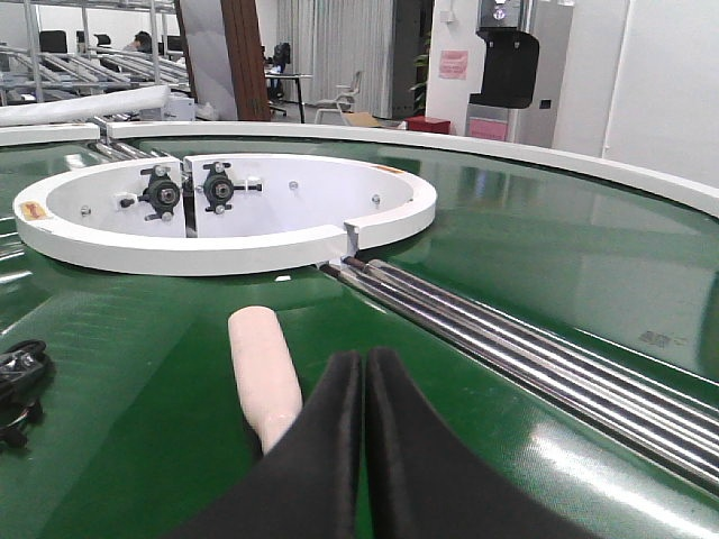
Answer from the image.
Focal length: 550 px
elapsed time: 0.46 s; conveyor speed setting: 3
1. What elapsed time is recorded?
The recorded elapsed time is 0.46 s.
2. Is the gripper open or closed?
The gripper appears to be closed, as its two dark fingers are together at the bottom of the view.
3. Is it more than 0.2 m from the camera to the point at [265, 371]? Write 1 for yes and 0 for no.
1
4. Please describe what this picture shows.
The picture shows a green work surface with a pale elongated object, a white curved-ended frame holding black fittings, and a row of long metallic rods, with an office-like area in the background.
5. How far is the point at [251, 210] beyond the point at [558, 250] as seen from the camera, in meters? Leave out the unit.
0.390
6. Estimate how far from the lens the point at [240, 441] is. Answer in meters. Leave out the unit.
0.380
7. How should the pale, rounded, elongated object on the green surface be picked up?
It should be grasped gently across its narrow width and lifted straight up.
